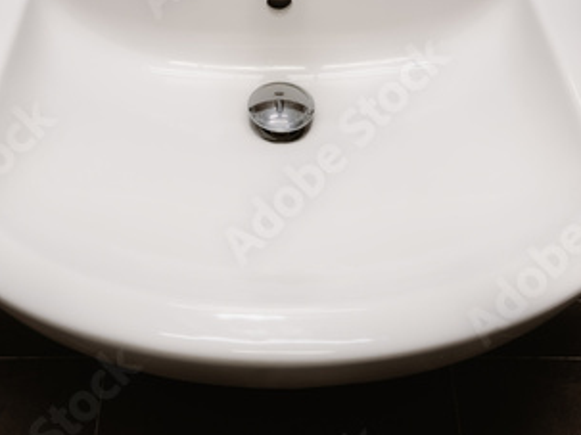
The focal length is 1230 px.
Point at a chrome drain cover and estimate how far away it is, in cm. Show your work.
Position in the image: (280, 112)
Edge pixels: (248, 106), (313, 117)
Span in pixels = √((313 - 248)² + (117 - 106)²) = 66 px
Actual span ≈ 5.9 cm
Depth = focal length · actual span / span in pixels = 1230 · 5.9 / 66 = 110.0 cm
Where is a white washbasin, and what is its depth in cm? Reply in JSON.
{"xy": [242, 221], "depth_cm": 101.4}
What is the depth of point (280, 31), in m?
1.135
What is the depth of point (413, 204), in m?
1.016
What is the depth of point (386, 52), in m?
1.141
